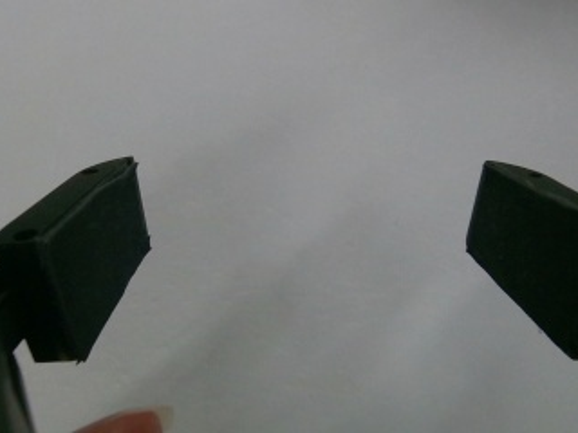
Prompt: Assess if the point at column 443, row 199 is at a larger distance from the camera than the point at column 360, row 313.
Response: Yes.

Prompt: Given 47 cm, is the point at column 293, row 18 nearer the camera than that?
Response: Yes.

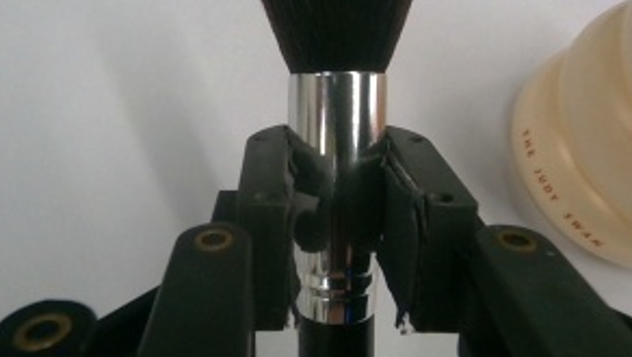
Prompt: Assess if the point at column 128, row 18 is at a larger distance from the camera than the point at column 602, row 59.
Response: Yes.

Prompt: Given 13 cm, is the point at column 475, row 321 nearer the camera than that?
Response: Yes.

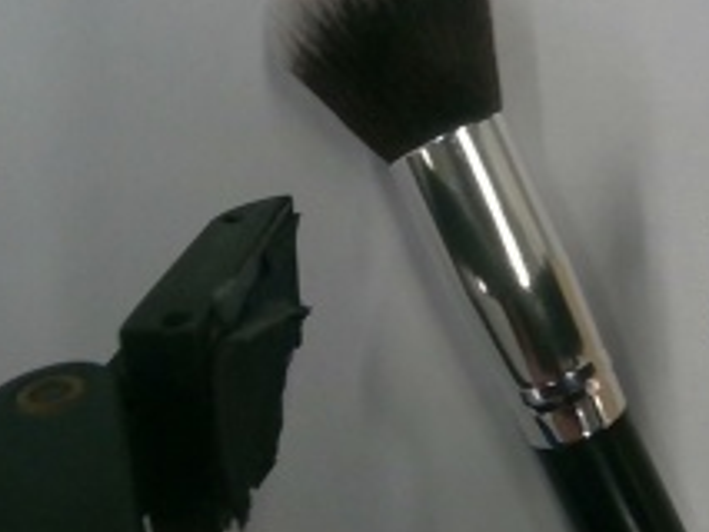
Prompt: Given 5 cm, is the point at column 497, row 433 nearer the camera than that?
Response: No.

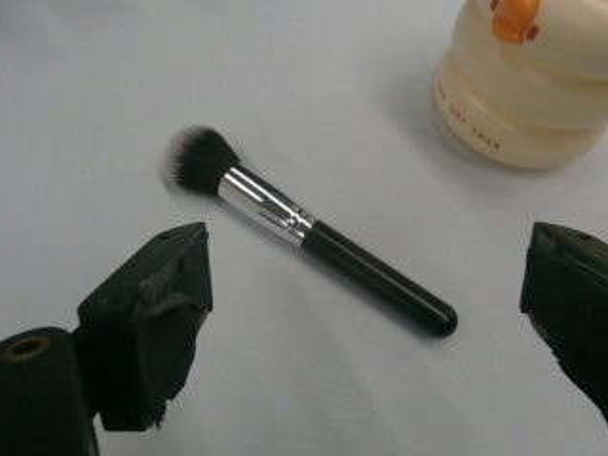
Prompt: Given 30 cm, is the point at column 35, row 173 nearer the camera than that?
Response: Yes.

